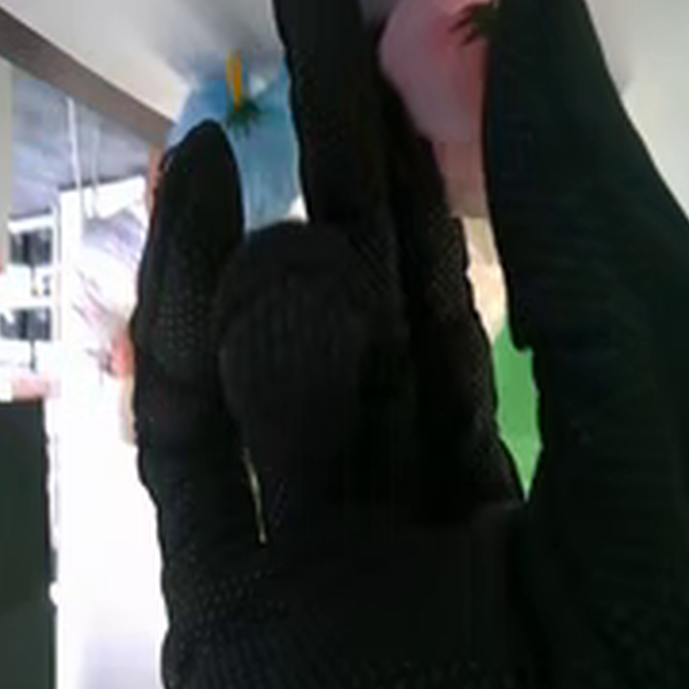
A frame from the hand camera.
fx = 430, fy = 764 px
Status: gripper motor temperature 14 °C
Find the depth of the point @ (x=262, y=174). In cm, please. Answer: 13.6
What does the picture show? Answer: A black, textured glove-like hand or gripper fills most of the view, with blurry blue, pink and green things behind it.
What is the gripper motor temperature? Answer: The gripper motor temperature is 14 °C.
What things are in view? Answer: I can see black textured fingers, a light blue object, a pink object, something green, and a bright area on the left.
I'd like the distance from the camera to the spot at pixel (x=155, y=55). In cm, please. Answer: 14.1
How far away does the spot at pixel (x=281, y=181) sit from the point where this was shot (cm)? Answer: 13.7
